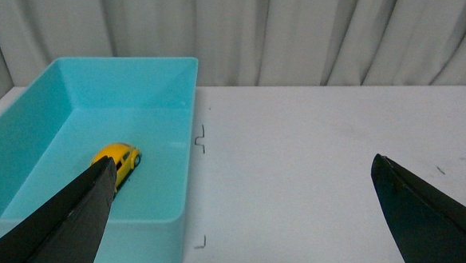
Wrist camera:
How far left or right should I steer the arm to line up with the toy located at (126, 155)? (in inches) left: 4.6in
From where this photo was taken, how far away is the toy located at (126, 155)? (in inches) 16.0in
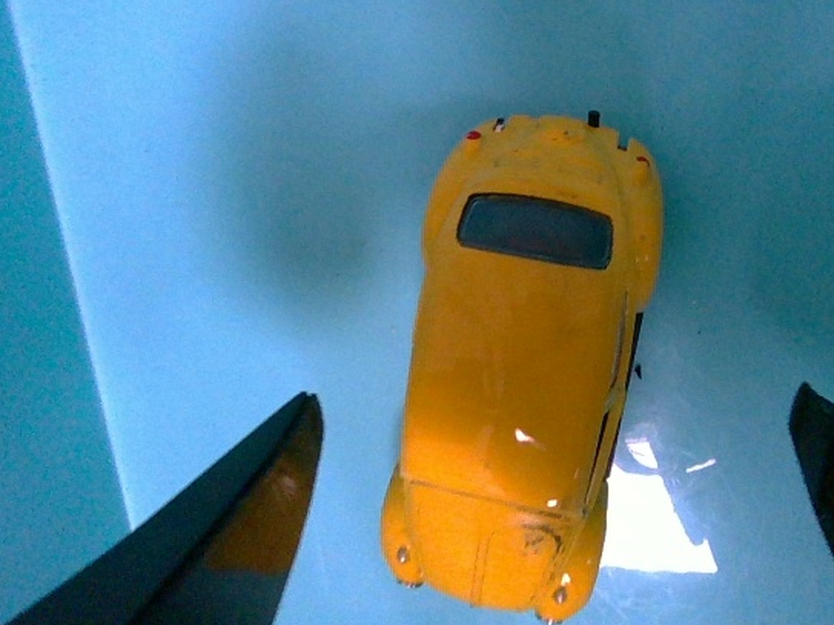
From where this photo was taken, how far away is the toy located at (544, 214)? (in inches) 4.0in
